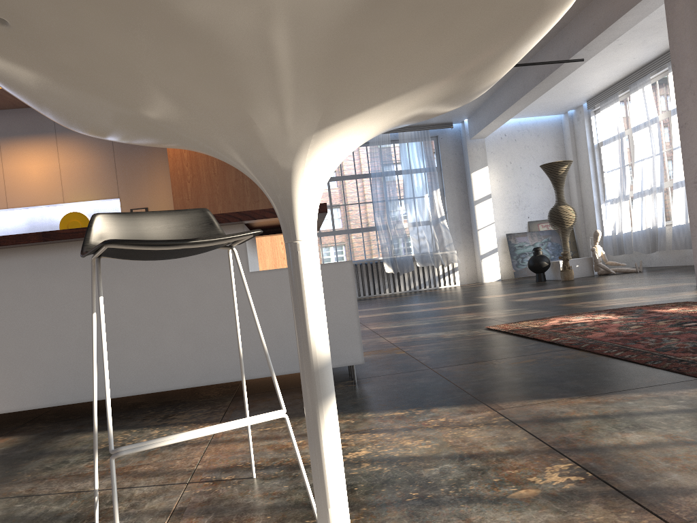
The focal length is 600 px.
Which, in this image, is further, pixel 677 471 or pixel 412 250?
pixel 412 250

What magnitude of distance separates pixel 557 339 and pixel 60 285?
9.54ft

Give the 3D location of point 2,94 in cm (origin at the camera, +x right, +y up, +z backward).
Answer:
(-314, 152, -508)

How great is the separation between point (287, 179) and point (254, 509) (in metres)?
1.04

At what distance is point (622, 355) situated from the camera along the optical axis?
122 inches

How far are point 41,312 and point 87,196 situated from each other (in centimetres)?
289

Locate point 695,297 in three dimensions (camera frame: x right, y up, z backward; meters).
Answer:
(2.98, -0.21, -5.59)

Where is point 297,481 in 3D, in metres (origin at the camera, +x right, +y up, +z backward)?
(-0.22, -0.61, -1.77)

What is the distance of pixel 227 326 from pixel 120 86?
2.44 m

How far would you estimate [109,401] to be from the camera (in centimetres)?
134

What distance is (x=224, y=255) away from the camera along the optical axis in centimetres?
310

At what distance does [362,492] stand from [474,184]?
1357cm

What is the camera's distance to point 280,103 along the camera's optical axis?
0.79m

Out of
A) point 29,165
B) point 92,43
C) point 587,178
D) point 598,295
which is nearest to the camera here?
point 92,43

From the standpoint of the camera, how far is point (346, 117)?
33.4 inches

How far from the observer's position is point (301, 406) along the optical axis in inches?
111

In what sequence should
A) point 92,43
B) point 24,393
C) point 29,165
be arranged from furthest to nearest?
point 29,165, point 24,393, point 92,43

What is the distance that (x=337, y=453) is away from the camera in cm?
94

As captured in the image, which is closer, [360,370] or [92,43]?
[92,43]

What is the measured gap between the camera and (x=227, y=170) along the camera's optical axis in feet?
16.9

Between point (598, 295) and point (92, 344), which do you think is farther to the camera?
point (598, 295)

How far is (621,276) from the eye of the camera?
34.6 ft

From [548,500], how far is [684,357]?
1.78m
